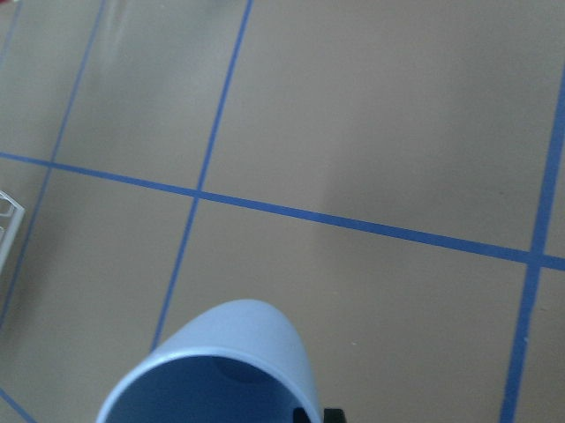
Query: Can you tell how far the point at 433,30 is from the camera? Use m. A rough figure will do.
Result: 0.44 metres
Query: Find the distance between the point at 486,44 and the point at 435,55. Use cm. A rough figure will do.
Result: 5 centimetres
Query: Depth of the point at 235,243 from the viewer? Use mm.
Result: 529 millimetres
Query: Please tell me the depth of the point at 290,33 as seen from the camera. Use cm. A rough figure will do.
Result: 54 centimetres
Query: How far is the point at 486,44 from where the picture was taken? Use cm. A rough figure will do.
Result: 41 centimetres
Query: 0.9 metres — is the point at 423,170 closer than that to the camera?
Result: yes
